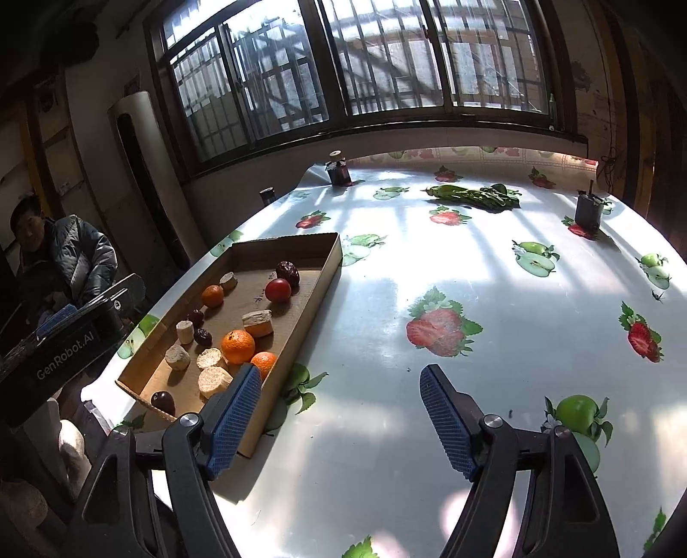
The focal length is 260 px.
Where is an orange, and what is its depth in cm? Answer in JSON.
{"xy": [237, 344], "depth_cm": 24.0}
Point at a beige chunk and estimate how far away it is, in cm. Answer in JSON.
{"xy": [213, 380], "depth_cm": 20.7}
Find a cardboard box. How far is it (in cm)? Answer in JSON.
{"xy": [316, 254], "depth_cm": 38.5}
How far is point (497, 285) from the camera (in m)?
0.263
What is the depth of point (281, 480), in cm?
15.8
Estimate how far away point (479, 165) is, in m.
0.559
